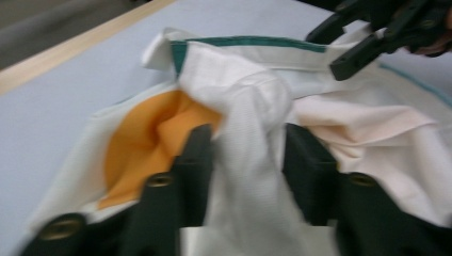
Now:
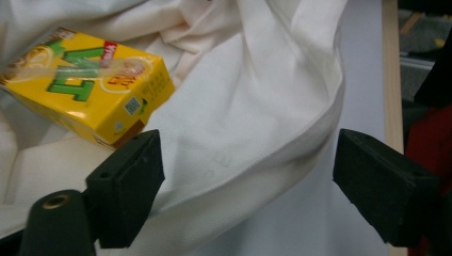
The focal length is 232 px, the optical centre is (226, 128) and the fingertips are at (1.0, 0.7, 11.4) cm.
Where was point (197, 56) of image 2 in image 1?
[358, 159]
